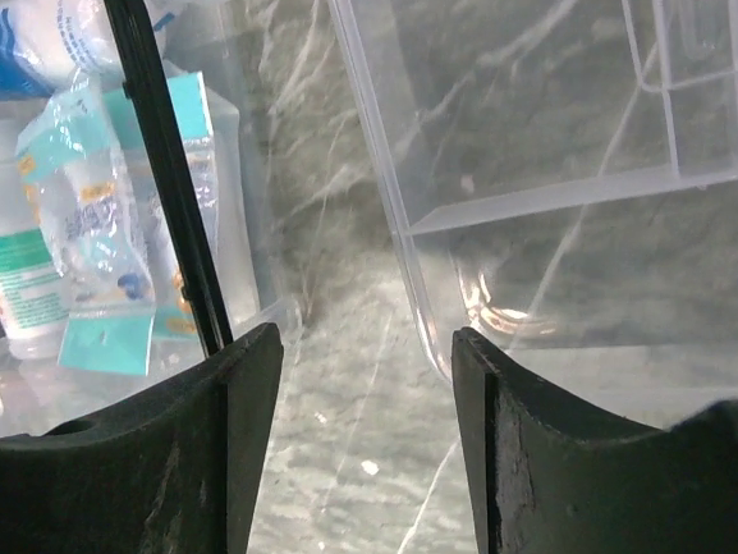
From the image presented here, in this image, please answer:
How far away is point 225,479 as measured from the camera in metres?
0.102

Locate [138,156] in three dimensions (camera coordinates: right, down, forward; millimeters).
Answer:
(-78, -41, 171)

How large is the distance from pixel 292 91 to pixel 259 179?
3.6 centimetres

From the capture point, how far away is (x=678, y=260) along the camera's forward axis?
0.133m

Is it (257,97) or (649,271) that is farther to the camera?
(257,97)

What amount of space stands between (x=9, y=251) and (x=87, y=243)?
0.176 ft

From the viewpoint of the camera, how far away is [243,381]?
0.115 meters

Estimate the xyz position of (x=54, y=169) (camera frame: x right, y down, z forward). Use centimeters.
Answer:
(-11.2, -3.8, 18.1)

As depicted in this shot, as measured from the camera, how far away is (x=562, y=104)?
0.133m

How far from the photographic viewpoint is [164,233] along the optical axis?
0.560ft

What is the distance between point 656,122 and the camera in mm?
124

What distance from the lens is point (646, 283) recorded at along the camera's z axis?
13.9cm

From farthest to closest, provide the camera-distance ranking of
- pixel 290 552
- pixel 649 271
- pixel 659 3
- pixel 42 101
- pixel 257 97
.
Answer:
1. pixel 290 552
2. pixel 42 101
3. pixel 257 97
4. pixel 649 271
5. pixel 659 3

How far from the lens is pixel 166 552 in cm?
7.6

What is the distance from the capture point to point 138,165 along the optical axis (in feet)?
0.562

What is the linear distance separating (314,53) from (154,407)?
0.121 meters

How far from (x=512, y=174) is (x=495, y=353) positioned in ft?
0.190

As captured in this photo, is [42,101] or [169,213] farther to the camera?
[42,101]

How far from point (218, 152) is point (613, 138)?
0.433ft

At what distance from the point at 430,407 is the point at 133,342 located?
4.27 inches

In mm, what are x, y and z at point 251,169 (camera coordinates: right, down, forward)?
(-44, -40, 189)

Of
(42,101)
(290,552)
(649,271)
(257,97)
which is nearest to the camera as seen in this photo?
(649,271)

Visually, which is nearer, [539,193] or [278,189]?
[539,193]
